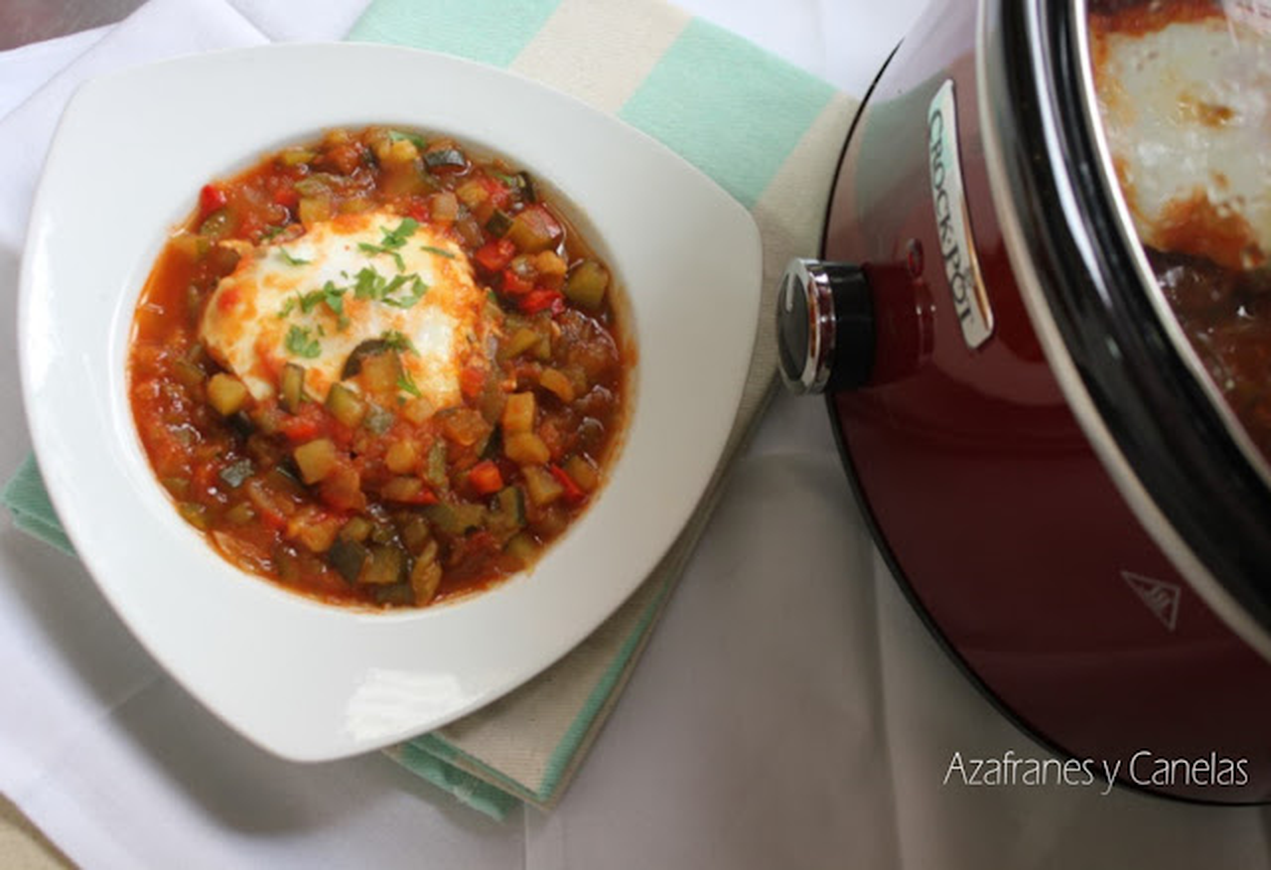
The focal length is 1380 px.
Can u tell how long the poached egg at 348,306 is
(in millimeters)

90 mm.

Estimate the camera's range to the poached egg at 348,306. (in millimeters)

439 mm.

